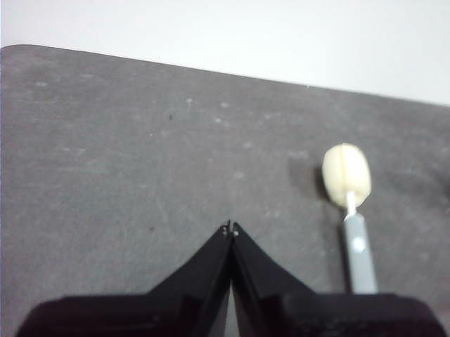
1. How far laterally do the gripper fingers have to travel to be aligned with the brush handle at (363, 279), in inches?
4.5 in to the right.
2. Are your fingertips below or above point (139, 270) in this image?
Above.
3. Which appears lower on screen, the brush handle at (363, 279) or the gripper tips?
The brush handle at (363, 279).
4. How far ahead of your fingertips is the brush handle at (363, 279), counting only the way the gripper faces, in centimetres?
About 11.1 cm.
